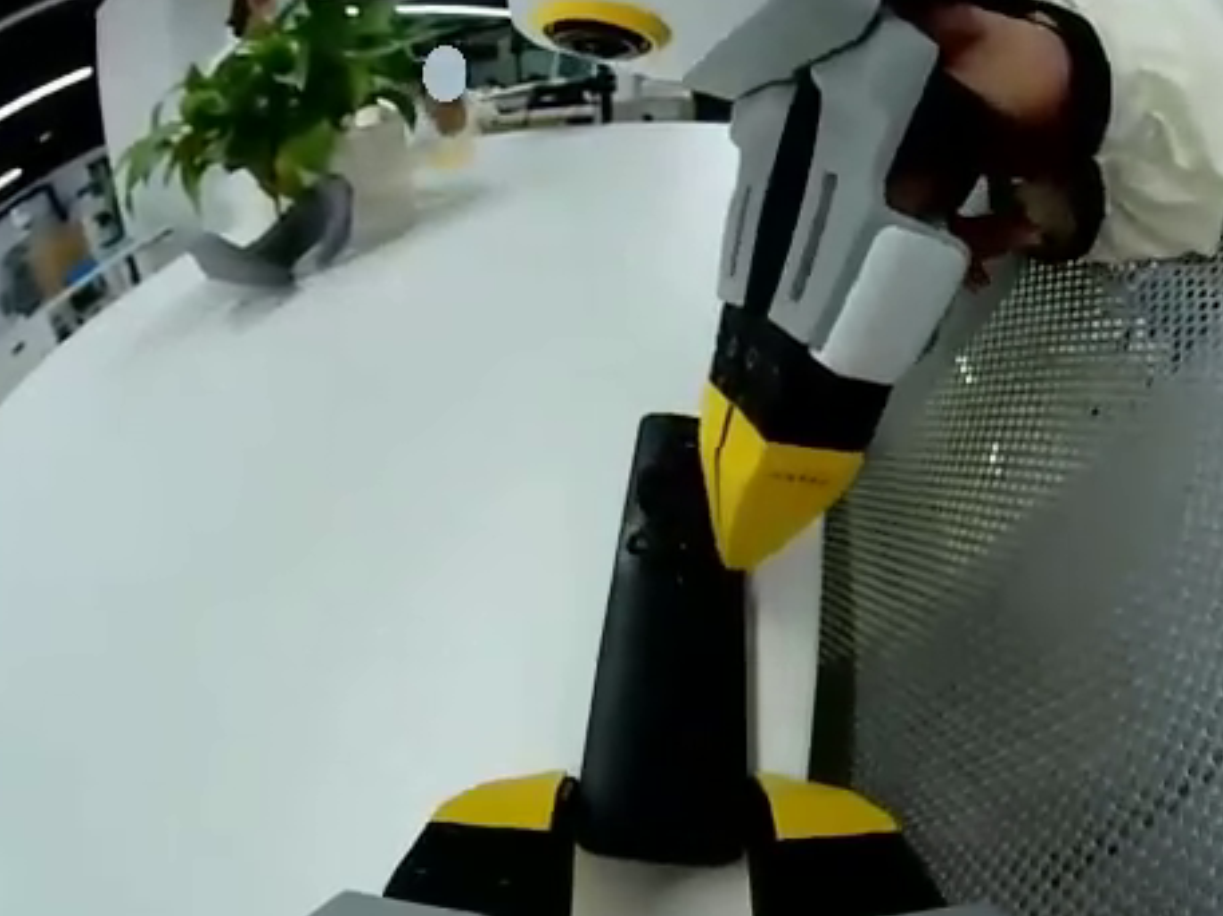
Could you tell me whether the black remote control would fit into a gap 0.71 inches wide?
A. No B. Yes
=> A.
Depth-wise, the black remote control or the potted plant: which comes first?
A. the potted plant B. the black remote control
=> B.
